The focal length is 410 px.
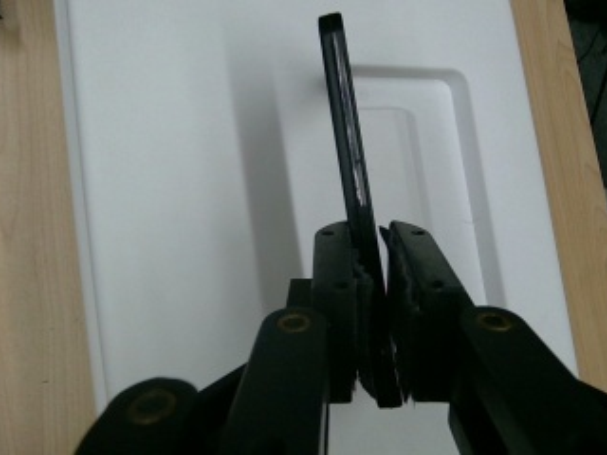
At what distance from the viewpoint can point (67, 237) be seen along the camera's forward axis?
252 millimetres

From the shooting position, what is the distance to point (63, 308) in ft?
0.81

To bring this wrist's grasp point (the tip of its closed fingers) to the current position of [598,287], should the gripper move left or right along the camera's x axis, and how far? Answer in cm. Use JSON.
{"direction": "right", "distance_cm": 25.8}

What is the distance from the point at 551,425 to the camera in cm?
4.6

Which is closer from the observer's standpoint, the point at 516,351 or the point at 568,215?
the point at 516,351

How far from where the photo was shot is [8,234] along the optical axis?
0.24 metres

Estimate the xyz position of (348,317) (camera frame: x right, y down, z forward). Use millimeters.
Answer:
(8, 16, 75)

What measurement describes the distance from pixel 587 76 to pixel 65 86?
61.31 inches

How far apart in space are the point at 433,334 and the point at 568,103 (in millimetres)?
410

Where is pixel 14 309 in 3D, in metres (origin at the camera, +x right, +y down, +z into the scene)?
(-0.160, 0.046, 0.241)

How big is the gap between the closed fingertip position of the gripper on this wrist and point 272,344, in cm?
5.3

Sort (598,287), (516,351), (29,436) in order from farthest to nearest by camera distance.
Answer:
(598,287) > (29,436) > (516,351)

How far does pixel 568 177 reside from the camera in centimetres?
36.8

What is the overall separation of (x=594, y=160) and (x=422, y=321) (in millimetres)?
415

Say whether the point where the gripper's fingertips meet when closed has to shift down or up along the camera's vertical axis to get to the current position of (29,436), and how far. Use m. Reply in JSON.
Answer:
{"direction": "down", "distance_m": 0.108}

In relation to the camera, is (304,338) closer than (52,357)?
Yes

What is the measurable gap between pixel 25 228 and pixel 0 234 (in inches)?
0.47

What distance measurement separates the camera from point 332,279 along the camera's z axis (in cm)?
8.0

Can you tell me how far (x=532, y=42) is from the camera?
1.224ft

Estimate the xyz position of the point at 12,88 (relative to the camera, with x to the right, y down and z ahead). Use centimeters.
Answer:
(-17.0, -8.2, 25.4)

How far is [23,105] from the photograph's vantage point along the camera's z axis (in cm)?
25.5

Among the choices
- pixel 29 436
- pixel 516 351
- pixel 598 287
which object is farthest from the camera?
pixel 598 287

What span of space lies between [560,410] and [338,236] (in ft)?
0.20

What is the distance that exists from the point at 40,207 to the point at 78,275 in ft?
0.15

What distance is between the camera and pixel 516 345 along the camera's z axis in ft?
0.20

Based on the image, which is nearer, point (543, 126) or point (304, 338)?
point (304, 338)

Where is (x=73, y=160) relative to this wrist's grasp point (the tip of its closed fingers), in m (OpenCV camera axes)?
(-0.155, -0.047, 0.146)
